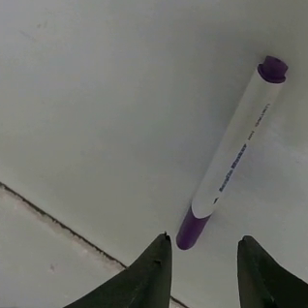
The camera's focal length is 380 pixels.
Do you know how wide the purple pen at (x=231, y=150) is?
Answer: roughly 12 millimetres
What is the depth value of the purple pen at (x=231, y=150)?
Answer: About 189 millimetres from the camera.
